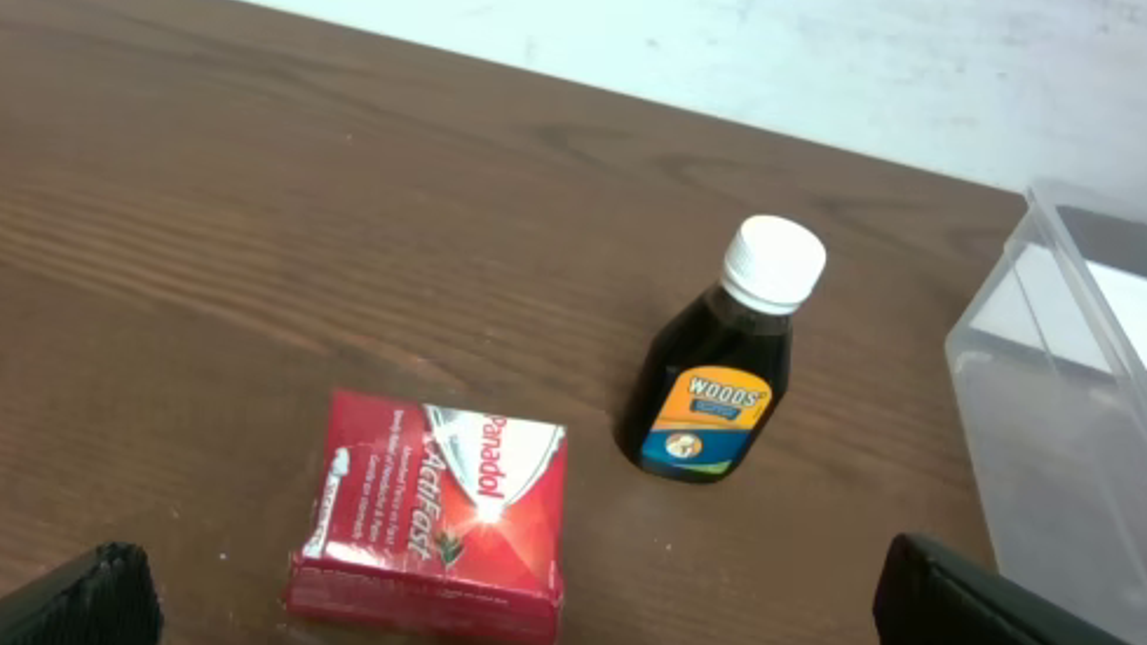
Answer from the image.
Prompt: If the red box located at (435, 519) and the white cap located at (775, 261) were moved into a crowded drawer, which would need the smaller clear patch, the red box located at (435, 519) or the white cap located at (775, 261)?
Response: The white cap

Prompt: When resizing the outline of the white cap located at (775, 261) to match the red box located at (435, 519), would a scale factor below 1 be an error?
Response: Yes

